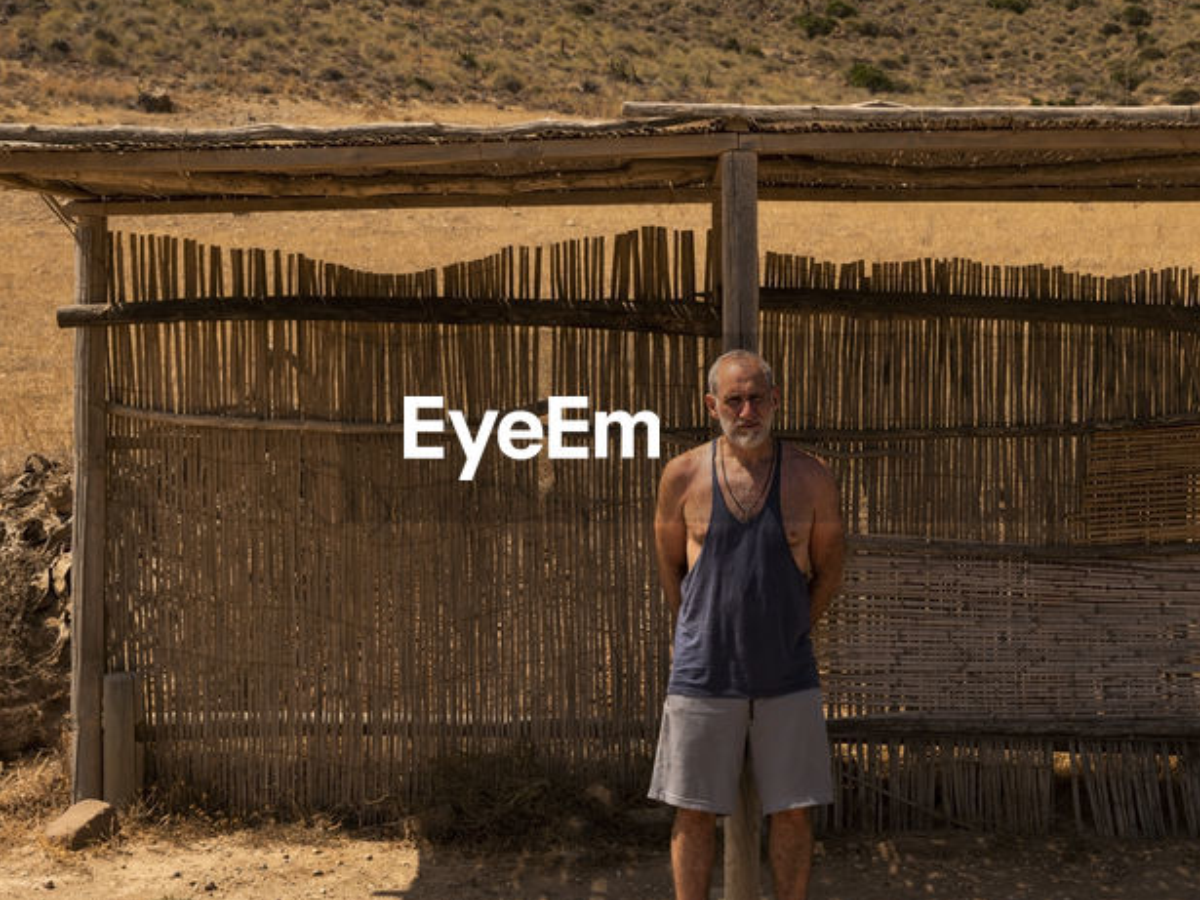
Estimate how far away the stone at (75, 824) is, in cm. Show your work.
Opposite edges: (44, 836), (115, 811)
True span ≈ 26.1 cm
Apparent span = √((115 - 44)² + (836 - 811)²) = 75 px
Focal length ≈ 1760 px
Distance = focal length · true span / apparent span = 1760 · 26.1 / 75 = 612.5 cm
